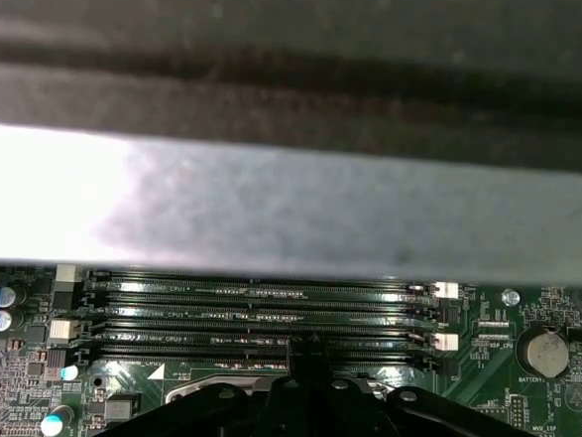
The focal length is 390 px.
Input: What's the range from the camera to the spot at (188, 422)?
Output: Maybe 3.6 in.
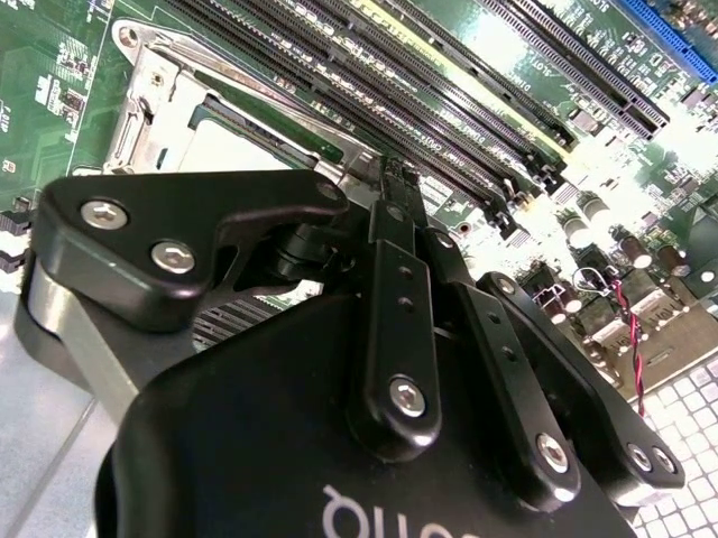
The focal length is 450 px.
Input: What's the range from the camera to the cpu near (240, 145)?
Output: Maybe 5.7 in.
